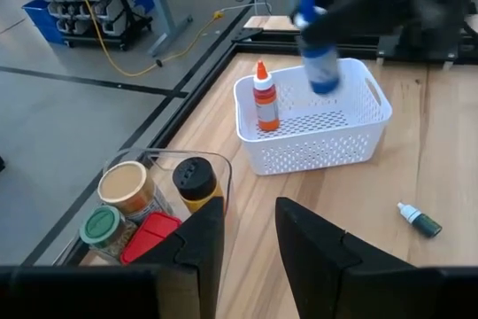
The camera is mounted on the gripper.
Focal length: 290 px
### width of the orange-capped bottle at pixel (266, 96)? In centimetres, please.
3.4cm

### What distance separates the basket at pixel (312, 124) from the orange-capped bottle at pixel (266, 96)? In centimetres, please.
9.9cm

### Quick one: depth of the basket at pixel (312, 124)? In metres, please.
0.473m

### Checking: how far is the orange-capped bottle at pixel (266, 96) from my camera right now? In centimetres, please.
43.0cm

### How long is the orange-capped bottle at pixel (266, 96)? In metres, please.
0.114m

